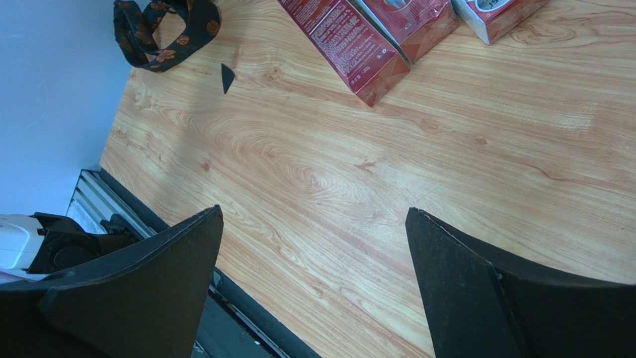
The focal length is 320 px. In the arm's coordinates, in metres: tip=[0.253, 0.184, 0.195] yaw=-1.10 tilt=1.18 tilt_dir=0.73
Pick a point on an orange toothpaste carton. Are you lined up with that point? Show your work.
Orange toothpaste carton: pixel (416, 23)
Going straight down, the gripper lands at: (418, 232)
Error right in the image ≈ 0.025 m
Error up in the image ≈ 0.185 m
Image right, in the arm's axes = (cos(yaw), sin(yaw)) = (cos(-1.10), sin(-1.10)) = (0.454, -0.891)
Image up, in the arm's axes = (-sin(yaw), cos(yaw)) = (0.891, 0.454)
Move = error right × image right + error up × image up = 0.025 × (0.454, -0.891) + 0.185 × (0.891, 0.454) = (0.176, 0.062) m
New position = tip + move = (0.253, 0.184) + (0.176, 0.062) = (0.429, 0.246) m
Distance to move = √(0.176² + 0.062²) = 0.187 m
Lined up (within 0.02 m)? 0.187 ≥ 0.02, so no
